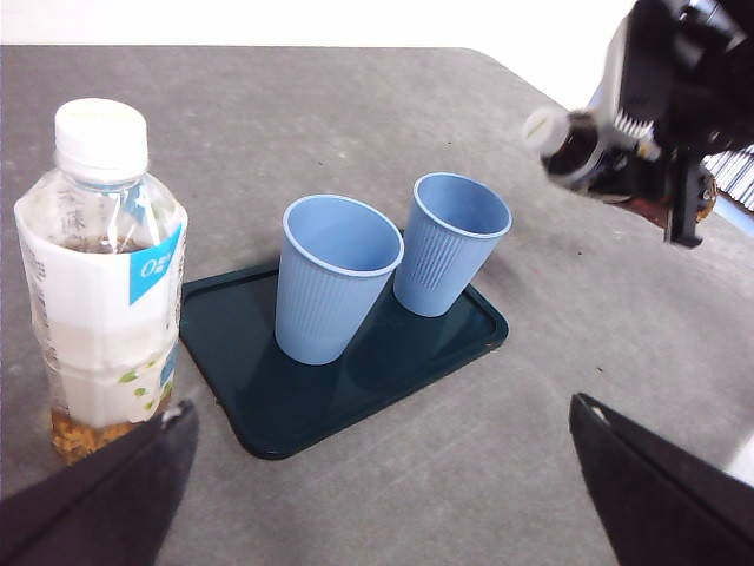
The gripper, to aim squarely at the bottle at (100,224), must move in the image up.
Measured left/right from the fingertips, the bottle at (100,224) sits 0.108 metres left.
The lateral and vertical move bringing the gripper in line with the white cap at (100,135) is 0.100 metres left and 0.054 metres up.
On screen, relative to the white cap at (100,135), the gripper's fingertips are lower.
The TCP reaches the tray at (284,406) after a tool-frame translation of 0.071 metres left, 0.138 metres down and 0.212 metres forward.
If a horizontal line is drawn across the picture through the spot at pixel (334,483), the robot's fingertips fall above it.
